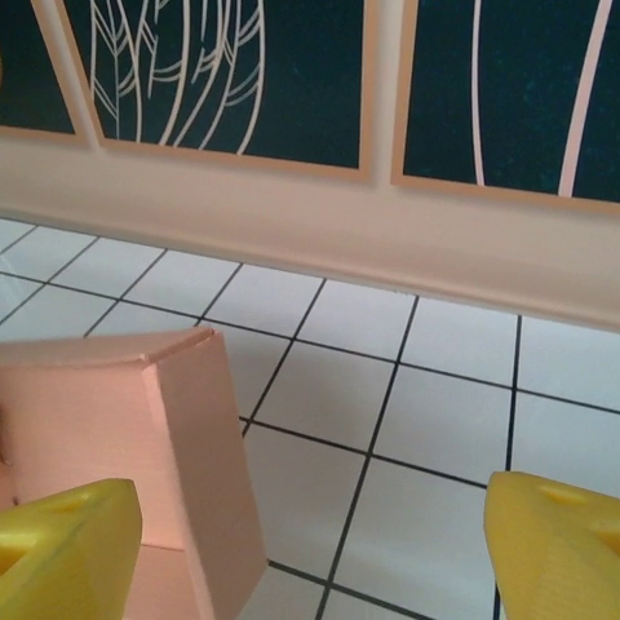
To line up with the paper box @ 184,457, the gripper must shift left.
Measured at the fingertips, my distance to the dark grid @ 330,584 is 26.5 centimeters.
Along the tool axis, the paper box sits beyond the tool tip by 6.2 centimeters.
